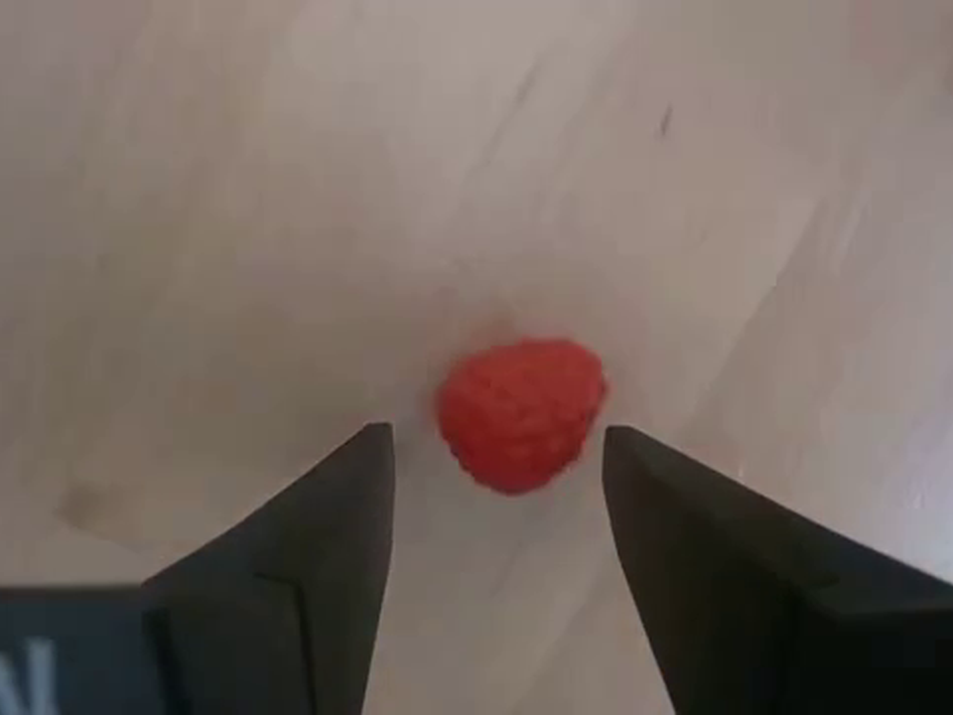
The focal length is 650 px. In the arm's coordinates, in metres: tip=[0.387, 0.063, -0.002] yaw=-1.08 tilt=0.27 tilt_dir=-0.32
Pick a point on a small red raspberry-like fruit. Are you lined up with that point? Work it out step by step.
Small red raspberry-like fruit: at (525, 416)
Going straight down, the gripper lands at: (489, 463)
Error right in the image ≈ 0.003 m
Error up in the image ≈ 0.011 m
Image right, in the arm's axes = (cos(yaw), sin(yaw)) = (cos(-1.08), sin(-1.08)) = (0.471, -0.882)
Image up, in the arm's axes = (-sin(yaw), cos(yaw)) = (0.882, 0.471)
Move = error right × image right + error up × image up = 0.003 × (0.471, -0.882) + 0.011 × (0.882, 0.471) = (0.011, 0.003) m
New position = tip + move = (0.387, 0.063) + (0.011, 0.003) = (0.398, 0.066) m
Length of the move = √(0.011² + 0.003²) = 0.011 m
Lined up (within 0.02 m)? 0.011 < 0.02, so yes
